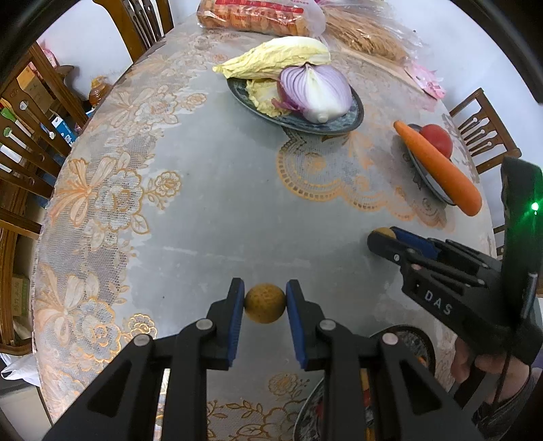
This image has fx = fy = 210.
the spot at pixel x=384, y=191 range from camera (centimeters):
21
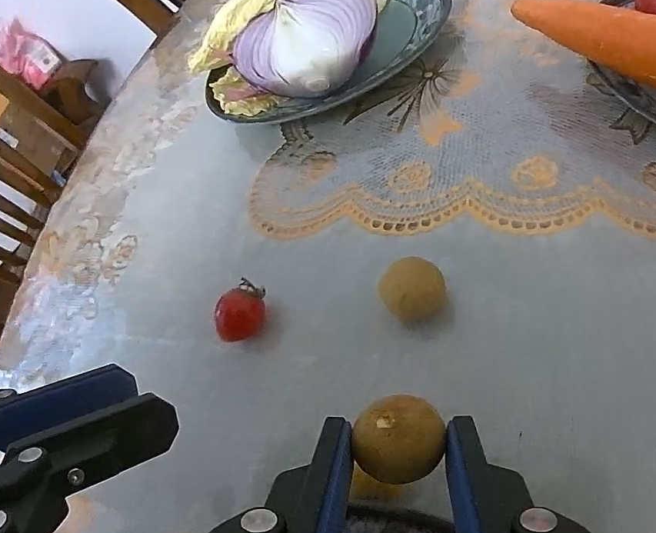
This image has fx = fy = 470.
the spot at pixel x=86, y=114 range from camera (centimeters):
152
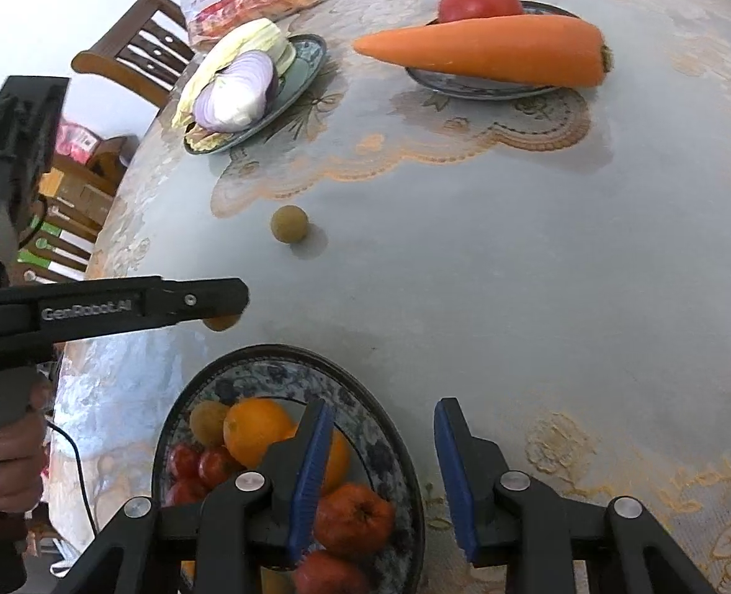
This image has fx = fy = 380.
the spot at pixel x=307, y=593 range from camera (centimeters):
12
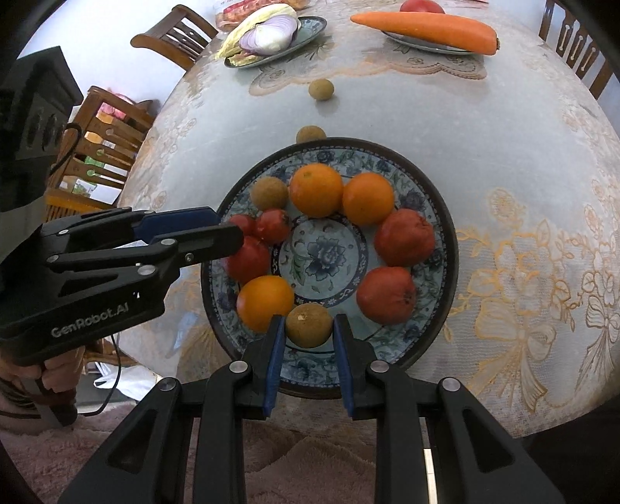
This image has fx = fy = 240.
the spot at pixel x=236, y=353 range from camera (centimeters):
15
